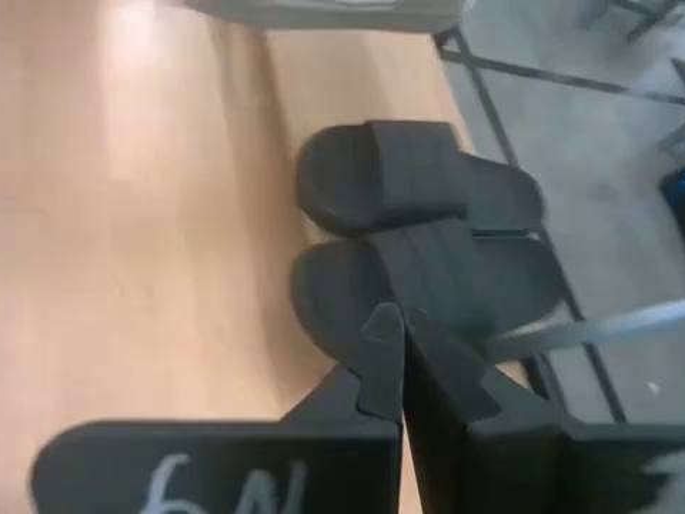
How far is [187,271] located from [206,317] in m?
0.036

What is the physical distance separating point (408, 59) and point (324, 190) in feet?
0.761

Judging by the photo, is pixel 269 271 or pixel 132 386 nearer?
pixel 132 386

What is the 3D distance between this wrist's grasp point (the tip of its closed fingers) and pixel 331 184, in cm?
24.0

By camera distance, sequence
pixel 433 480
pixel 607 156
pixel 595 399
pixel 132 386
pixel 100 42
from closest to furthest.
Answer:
pixel 433 480
pixel 132 386
pixel 100 42
pixel 595 399
pixel 607 156

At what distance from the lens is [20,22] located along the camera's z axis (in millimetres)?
358

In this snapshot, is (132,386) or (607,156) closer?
(132,386)

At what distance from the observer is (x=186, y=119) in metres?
0.387

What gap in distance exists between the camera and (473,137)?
1.974 meters

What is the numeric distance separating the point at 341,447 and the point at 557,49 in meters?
3.098

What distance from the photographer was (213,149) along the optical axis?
388 millimetres

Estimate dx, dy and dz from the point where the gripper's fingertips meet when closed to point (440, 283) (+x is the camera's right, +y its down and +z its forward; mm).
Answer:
(50, -1, 195)

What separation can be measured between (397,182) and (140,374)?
0.709 feet

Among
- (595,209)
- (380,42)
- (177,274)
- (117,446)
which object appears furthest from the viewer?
(595,209)

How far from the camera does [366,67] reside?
44.4 centimetres

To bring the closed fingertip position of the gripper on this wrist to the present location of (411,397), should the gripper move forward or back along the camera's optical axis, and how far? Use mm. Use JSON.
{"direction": "back", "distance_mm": 20}

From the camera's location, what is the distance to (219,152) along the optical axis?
38.9 centimetres

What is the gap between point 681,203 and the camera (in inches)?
93.63

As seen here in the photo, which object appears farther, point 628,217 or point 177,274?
point 628,217

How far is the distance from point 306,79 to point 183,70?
0.107m

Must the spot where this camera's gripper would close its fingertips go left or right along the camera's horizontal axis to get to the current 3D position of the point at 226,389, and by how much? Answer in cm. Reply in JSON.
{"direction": "left", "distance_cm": 9.3}

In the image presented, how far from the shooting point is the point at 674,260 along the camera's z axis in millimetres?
2251

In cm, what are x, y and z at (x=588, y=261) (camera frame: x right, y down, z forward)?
(106.8, 2.1, 197.6)

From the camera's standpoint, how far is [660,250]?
223.8cm

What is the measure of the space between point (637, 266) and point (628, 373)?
1.842ft

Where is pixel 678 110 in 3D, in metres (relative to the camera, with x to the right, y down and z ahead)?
(2.219, -0.966, 2.967)

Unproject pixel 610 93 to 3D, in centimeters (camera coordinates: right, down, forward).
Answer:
(157.8, -96.3, 266.6)
